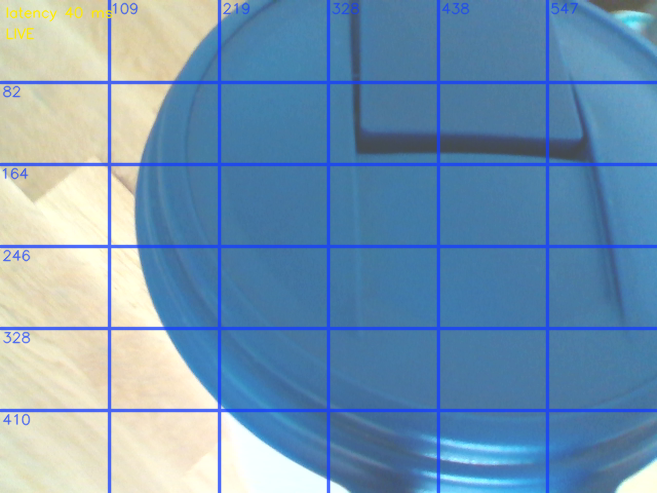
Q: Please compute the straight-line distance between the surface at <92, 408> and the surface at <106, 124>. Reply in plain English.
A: distance from the surface at <92, 408> to the surface at <106, 124> is roughly 18.6 cm
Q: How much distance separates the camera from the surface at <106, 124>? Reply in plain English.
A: From the look of it, the surface at <106, 124> is 42.0 cm from the camera.
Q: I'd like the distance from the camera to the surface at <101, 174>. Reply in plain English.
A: Looking through the camera, the surface at <101, 174> is about 41.7 cm away.
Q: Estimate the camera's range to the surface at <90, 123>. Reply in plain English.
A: The range from the camera to the surface at <90, 123> is 41.8 cm.
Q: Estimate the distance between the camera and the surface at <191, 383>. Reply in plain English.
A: The camera sees the surface at <191, 383> at a depth of 41.5 cm.
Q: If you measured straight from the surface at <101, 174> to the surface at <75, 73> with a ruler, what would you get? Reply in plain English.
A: Measured in 3D, the distance from the surface at <101, 174> to the surface at <75, 73> is 6.9 cm.
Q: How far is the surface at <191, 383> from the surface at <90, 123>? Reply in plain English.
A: The actual distance between the surface at <191, 383> and the surface at <90, 123> is close to 18.5 cm.
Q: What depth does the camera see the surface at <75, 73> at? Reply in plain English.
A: The depth of the surface at <75, 73> is 41.9 cm.
